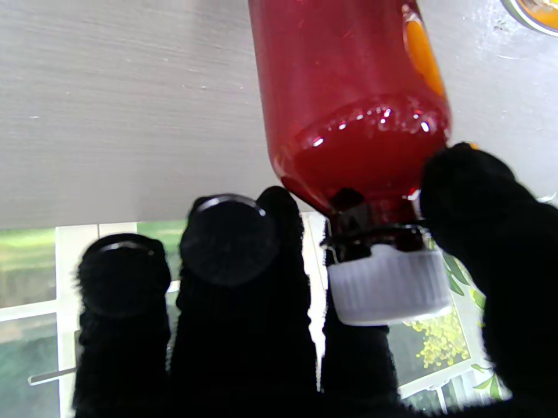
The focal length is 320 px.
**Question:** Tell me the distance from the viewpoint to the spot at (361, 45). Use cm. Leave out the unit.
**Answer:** 8.2

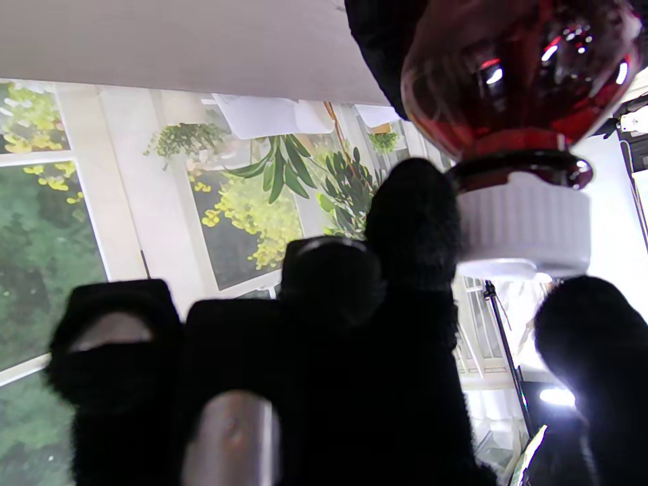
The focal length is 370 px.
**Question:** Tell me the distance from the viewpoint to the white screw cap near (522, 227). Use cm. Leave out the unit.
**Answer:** 9.4

